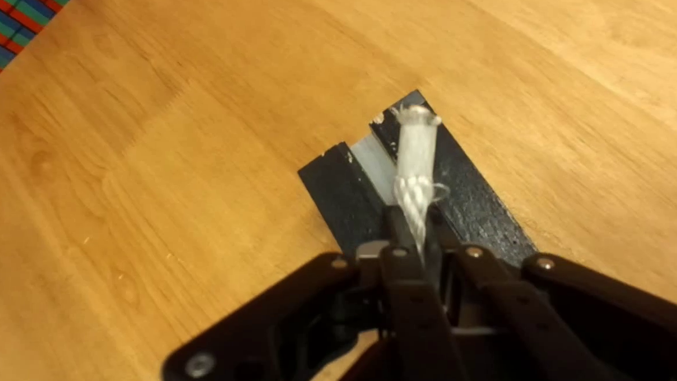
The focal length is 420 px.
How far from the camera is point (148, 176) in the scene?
0.285m

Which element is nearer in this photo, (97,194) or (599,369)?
(599,369)

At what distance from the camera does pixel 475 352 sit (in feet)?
0.294

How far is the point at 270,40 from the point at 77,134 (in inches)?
6.17

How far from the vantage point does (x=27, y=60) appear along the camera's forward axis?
339 mm

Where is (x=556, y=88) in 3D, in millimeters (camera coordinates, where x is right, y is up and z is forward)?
(121, 57, 237)

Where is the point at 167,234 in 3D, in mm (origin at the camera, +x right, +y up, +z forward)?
(-110, -28, 272)

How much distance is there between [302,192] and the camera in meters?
0.257

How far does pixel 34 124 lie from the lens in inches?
12.64

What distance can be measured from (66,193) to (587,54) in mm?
344

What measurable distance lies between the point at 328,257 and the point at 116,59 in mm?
279

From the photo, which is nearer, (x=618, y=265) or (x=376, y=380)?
(x=376, y=380)

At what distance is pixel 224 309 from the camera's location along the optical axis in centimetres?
25.0

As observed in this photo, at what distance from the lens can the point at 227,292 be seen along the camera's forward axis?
25.3 cm

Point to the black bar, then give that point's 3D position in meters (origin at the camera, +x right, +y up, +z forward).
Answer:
(341, 196), at (0.001, -0.003, 0.190)

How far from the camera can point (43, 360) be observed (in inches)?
10.65

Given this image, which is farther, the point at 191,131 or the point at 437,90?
the point at 191,131

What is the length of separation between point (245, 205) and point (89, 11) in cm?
21.7

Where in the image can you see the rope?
[416,159]
